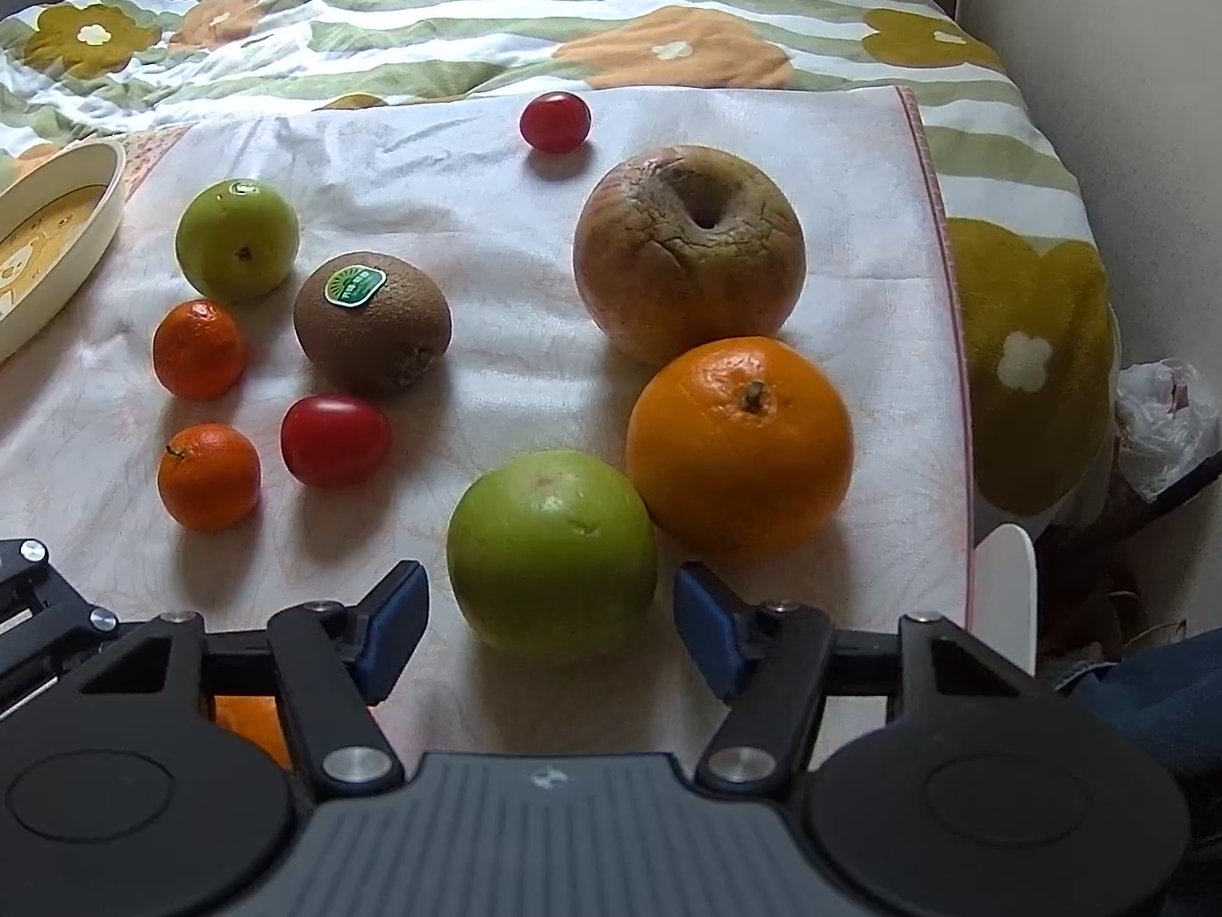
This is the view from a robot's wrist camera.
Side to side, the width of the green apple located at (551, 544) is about 4.3 centimeters.
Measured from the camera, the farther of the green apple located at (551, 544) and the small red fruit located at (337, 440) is the small red fruit.
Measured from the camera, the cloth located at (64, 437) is 23.3 centimeters away.
